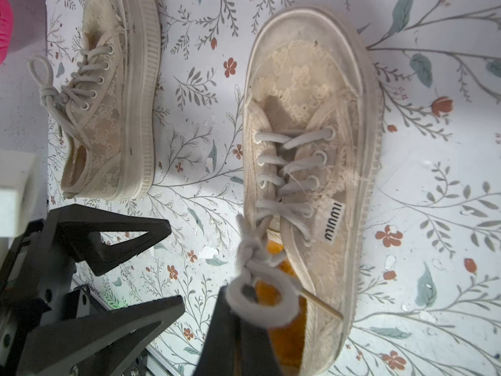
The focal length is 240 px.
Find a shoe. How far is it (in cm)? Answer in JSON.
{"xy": [312, 115], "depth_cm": 15.8}
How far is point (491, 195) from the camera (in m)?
0.153
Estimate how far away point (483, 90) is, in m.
0.150
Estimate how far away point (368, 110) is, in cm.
15.0
